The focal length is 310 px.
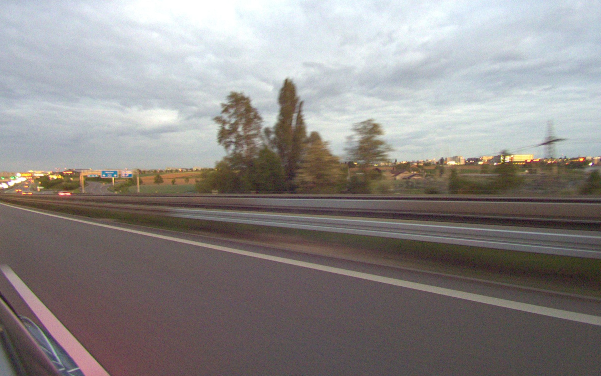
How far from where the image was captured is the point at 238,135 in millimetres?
79857

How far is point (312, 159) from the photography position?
55.4 metres

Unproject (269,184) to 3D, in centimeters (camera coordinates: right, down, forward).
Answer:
(-596, -64, 6935)

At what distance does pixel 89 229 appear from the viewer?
1267cm

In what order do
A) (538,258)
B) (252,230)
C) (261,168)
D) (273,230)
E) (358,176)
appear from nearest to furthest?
(538,258) → (273,230) → (252,230) → (358,176) → (261,168)

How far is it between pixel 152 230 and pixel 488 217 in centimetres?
1099

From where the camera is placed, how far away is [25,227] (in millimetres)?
13909

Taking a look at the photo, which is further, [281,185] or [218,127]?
[218,127]

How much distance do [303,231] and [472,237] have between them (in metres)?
4.97

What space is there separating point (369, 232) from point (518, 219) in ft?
12.1

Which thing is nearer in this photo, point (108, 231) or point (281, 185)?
point (108, 231)

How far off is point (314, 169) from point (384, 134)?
22.2m

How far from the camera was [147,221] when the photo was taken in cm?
1398

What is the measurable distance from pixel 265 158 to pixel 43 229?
60237 millimetres

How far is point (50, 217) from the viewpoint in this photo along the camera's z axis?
63.8 ft

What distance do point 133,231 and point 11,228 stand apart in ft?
21.9

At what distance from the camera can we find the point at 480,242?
5.14 meters

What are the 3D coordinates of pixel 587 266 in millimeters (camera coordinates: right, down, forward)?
(4801, 1275, 5135)

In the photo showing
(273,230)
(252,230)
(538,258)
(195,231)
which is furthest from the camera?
(195,231)

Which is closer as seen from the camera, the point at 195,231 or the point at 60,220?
the point at 195,231

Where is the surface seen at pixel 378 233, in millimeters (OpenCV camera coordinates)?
(1671, 914, 6304)

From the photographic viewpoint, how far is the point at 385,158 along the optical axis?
63935 mm

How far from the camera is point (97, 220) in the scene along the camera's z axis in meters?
16.4
